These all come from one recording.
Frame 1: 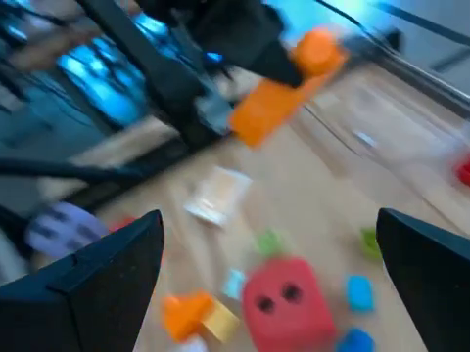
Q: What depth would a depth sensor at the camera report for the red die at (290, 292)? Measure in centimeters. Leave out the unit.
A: 31.2
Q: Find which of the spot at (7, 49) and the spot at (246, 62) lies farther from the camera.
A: spot at (7, 49)
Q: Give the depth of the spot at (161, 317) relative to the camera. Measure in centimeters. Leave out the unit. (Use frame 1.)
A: 43.1
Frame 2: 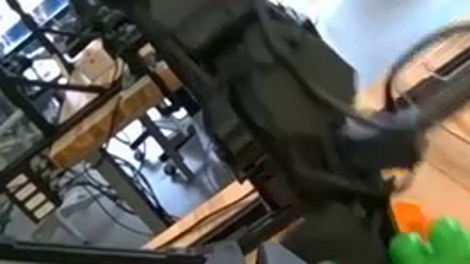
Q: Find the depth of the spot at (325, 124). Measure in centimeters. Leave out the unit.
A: 42.8
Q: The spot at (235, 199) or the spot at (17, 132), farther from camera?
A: spot at (17, 132)
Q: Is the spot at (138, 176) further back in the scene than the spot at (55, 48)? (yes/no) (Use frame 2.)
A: No.
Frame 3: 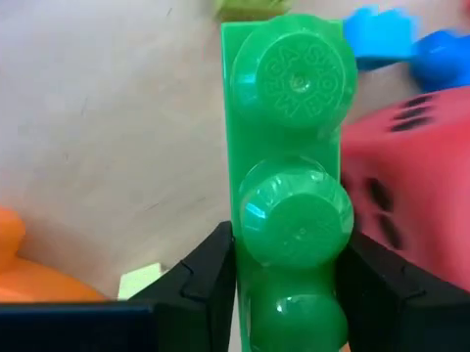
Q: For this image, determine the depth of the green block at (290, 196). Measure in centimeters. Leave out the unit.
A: 7.1
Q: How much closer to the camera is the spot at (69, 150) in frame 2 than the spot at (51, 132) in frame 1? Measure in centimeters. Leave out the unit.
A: 73.9
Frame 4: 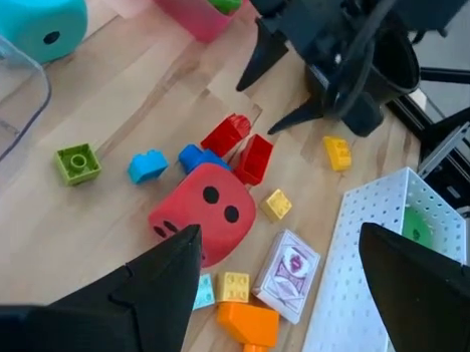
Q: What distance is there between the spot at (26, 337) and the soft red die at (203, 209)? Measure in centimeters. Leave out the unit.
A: 27.0
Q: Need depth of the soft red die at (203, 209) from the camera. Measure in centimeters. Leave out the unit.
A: 30.6
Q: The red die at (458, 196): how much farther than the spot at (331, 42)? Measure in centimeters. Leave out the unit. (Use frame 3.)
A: 4.1
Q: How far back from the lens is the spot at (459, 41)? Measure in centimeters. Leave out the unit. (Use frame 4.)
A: 367.9
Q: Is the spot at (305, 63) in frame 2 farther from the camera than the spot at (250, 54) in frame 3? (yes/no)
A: Yes.
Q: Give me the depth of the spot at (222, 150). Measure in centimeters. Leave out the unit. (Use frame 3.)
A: 16.5
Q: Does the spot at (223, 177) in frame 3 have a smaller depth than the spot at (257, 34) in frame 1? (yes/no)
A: Yes.
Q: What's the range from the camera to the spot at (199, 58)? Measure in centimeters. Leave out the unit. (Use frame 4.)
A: 47.9
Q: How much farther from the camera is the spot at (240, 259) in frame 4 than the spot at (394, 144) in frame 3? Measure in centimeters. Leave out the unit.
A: 28.0
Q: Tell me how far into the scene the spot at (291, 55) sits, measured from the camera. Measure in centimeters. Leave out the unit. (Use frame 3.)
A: 6.6
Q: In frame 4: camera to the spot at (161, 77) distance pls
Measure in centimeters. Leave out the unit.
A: 43.4
